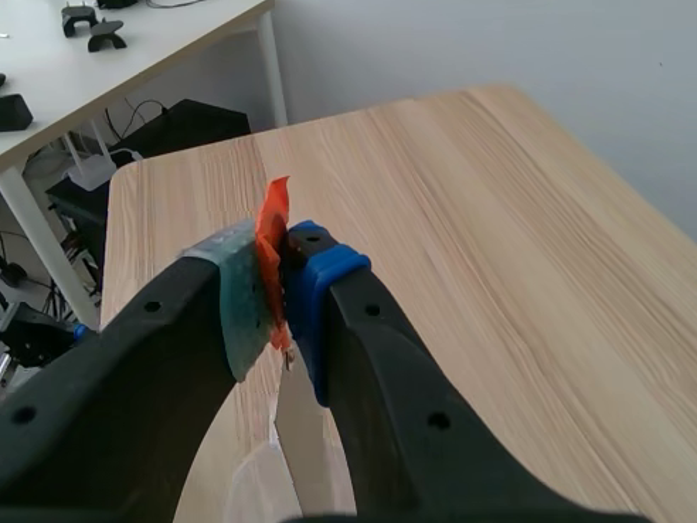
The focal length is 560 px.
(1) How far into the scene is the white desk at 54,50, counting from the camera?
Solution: 107.9 cm.
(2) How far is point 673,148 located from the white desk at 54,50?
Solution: 119.0 cm.
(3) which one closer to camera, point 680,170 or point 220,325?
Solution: Point 220,325.
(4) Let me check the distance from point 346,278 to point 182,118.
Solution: 139.7 cm.
